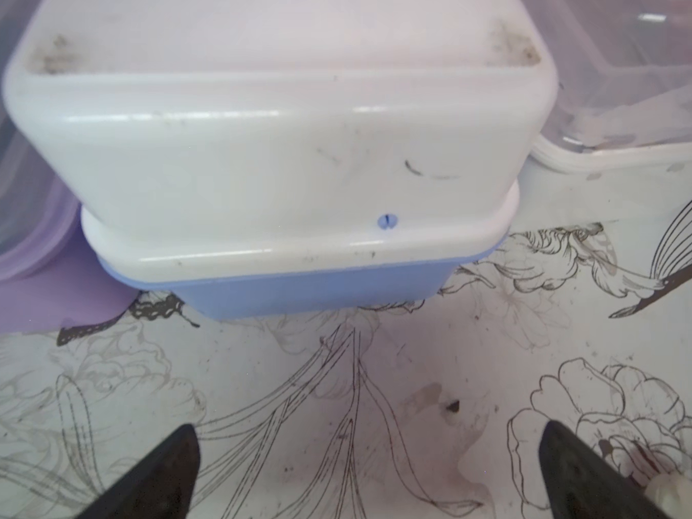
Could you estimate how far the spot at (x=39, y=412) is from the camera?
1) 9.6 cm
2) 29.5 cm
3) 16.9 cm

3

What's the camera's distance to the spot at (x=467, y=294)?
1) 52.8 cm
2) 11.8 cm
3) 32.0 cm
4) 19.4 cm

4

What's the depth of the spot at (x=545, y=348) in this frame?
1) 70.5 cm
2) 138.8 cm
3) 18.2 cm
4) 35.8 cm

3

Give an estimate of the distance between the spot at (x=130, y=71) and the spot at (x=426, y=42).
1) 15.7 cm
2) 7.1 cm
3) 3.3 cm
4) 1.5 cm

2

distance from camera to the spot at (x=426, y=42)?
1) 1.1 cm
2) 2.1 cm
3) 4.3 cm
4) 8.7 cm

4

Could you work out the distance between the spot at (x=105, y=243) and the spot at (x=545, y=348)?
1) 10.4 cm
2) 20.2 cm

2

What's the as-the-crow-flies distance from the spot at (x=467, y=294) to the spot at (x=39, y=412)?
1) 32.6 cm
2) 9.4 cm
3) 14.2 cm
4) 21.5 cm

4

